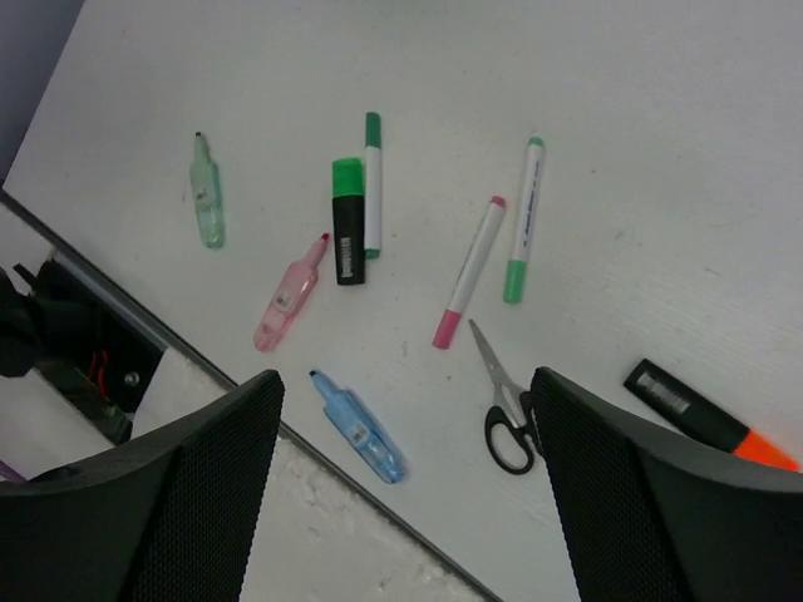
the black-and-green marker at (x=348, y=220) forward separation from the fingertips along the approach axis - 9.1 inches
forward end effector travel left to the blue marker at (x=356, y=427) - 3.8 inches
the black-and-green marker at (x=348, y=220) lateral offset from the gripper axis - Left 2.0 inches
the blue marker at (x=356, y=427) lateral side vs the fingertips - Left
